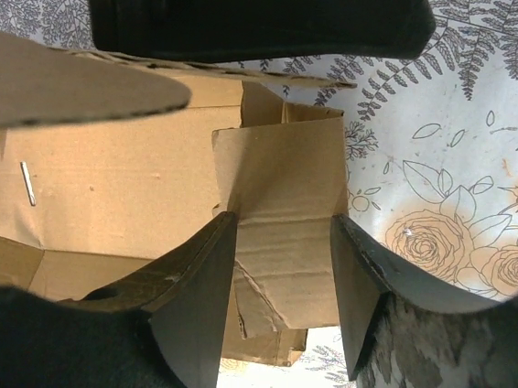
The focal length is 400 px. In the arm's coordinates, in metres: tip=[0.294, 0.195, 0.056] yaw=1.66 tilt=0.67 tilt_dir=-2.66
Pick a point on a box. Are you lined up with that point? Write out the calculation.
Box: pixel (85, 196)
Spot straight below the gripper: (282, 221)
Gap right in the picture ~ -0.143 m
Gap up in the picture ~ -0.018 m (measured in the arm's xy plane; from this camera angle, the point appears above the landing spot)
Picture right, in the arm's axes = (cos(yaw), sin(yaw)) = (cos(1.66), sin(1.66)) = (-0.089, 0.996)
Picture up, in the arm's axes = (-sin(yaw), cos(yaw)) = (-0.996, -0.089)
Move = gap right * picture right + gap up * picture up = -0.143 * (-0.089, 0.996) + (-0.018) * (-0.996, -0.089) = (0.031, -0.141) m
Goal = tip + move = (0.294, 0.195) + (0.031, -0.141) = (0.325, 0.054) m
Distance to move = sqrt(0.031**2 + (-0.141)**2) = 0.144 m
Lined up (within 0.02 m)? 0.144 >= 0.02, so no
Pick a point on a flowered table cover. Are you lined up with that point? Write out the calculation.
Flowered table cover: pixel (508, 129)
Spot straight below the gripper: (282, 221)
Gap right in the picture ~ 0.084 m
Gap up in the picture ~ 0.030 m
Picture right, in the arm's axes = (cos(yaw), sin(yaw)) = (cos(1.66), sin(1.66)) = (-0.089, 0.996)
Picture up, in the arm's axes = (-sin(yaw), cos(yaw)) = (-0.996, -0.089)
Move = gap right * picture right + gap up * picture up = 0.084 * (-0.089, 0.996) + 0.030 * (-0.996, -0.089) = (-0.037, 0.081) m
Goal = tip + move = (0.294, 0.195) + (-0.037, 0.081) = (0.257, 0.276) m
Distance to move = sqrt((-0.037)**2 + 0.081**2) = 0.089 m
Lined up (within 0.02 m)? 0.089 >= 0.02, so no
